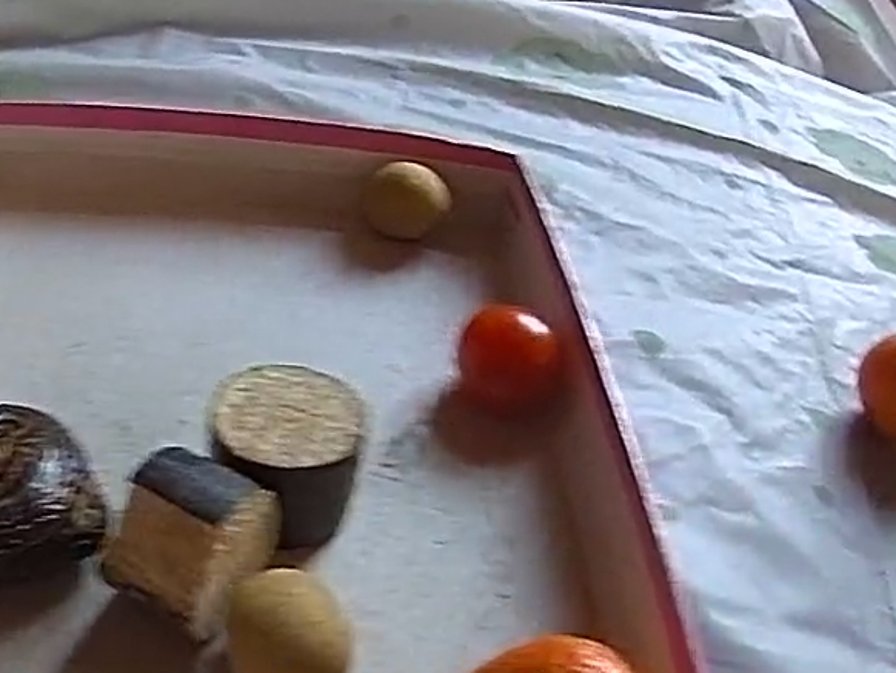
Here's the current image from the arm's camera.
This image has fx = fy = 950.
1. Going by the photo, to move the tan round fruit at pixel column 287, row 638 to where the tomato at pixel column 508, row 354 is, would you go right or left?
right
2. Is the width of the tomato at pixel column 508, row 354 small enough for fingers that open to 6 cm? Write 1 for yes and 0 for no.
1
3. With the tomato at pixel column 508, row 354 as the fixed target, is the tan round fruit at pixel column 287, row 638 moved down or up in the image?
up
